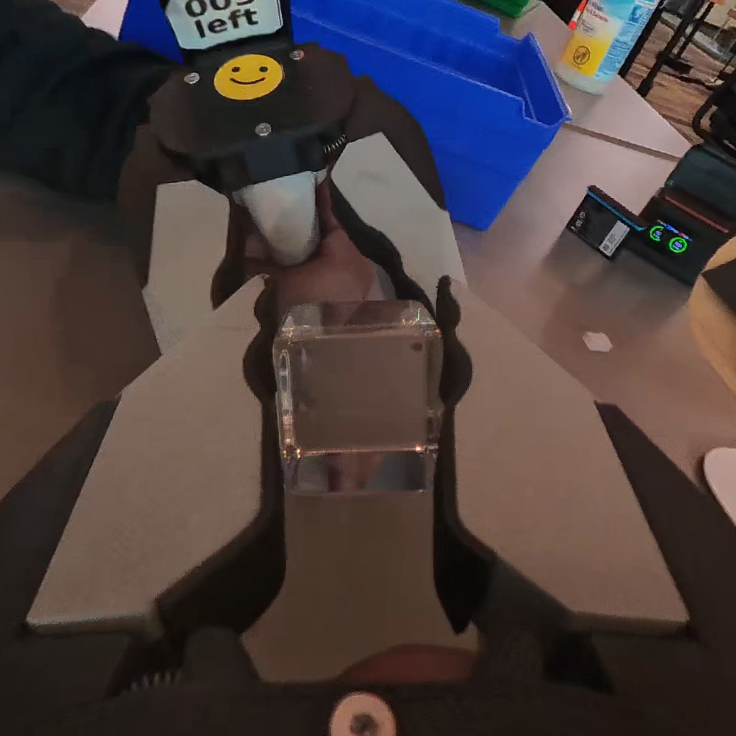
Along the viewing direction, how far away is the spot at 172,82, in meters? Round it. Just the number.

0.20

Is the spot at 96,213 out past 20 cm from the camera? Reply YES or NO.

YES

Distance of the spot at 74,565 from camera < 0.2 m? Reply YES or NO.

YES

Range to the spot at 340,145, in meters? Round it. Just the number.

0.20

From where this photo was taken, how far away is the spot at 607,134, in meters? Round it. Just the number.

0.70

